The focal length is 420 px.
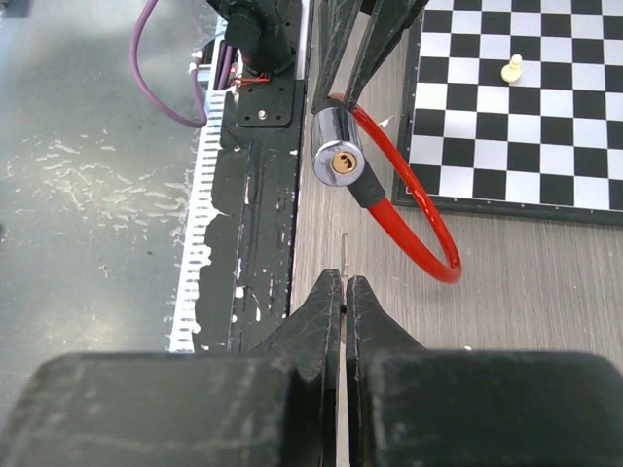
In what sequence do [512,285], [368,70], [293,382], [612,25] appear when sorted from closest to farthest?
[293,382], [368,70], [512,285], [612,25]

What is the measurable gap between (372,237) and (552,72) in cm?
28.6

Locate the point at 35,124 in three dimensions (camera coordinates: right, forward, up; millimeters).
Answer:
(-367, 599, 147)

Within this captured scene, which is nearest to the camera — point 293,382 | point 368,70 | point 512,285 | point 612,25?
point 293,382

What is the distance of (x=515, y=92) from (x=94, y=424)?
0.529 meters

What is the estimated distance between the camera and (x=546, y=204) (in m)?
0.423

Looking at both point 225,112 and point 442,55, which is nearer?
point 442,55

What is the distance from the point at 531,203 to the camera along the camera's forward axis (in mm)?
426

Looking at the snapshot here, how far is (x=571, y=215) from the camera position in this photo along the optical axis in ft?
1.363

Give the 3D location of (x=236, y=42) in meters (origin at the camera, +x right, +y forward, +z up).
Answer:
(-0.083, 0.478, 0.213)

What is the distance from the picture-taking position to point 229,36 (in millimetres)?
471

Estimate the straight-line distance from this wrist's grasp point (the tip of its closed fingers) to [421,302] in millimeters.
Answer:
317

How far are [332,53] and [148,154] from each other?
38.5 cm

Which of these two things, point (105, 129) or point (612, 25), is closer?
point (612, 25)

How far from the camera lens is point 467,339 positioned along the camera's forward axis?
0.422m

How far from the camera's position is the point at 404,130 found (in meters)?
0.476

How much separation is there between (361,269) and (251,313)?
0.131m

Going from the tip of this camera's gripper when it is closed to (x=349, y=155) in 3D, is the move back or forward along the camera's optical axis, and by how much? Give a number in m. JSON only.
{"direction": "forward", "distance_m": 0.042}

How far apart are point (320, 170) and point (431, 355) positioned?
0.166 meters

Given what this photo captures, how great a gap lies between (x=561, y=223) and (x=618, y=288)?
0.288 ft

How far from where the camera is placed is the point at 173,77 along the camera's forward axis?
1.902ft

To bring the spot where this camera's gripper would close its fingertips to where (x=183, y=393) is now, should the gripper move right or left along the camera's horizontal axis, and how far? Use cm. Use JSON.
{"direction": "left", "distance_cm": 2.2}

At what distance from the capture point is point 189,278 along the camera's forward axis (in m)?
0.497

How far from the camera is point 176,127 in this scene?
21.91 inches

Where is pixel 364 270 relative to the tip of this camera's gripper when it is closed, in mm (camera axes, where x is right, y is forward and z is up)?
(47, 313, -24)

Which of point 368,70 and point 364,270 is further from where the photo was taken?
point 364,270

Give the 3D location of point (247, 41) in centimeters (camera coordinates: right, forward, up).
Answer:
(-6.9, 47.1, 21.1)
